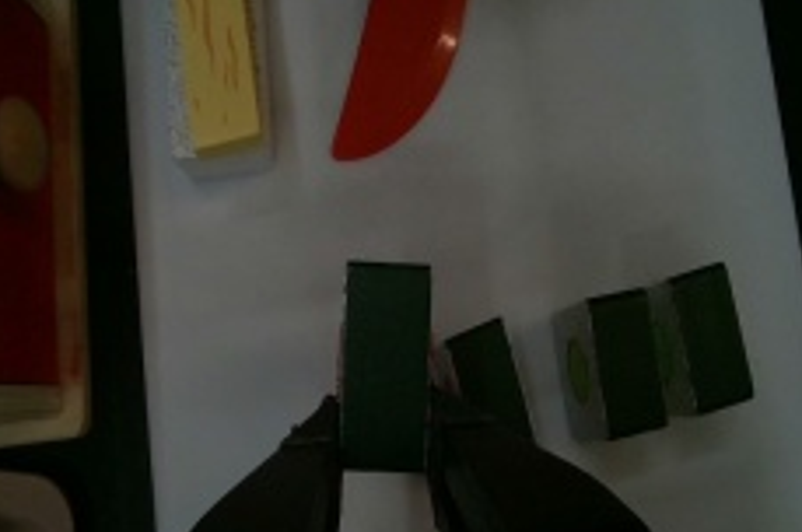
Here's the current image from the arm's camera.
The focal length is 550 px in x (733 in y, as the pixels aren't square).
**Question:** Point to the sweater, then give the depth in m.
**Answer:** No sweater in view, so I can't say.

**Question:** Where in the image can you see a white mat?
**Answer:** 586,127

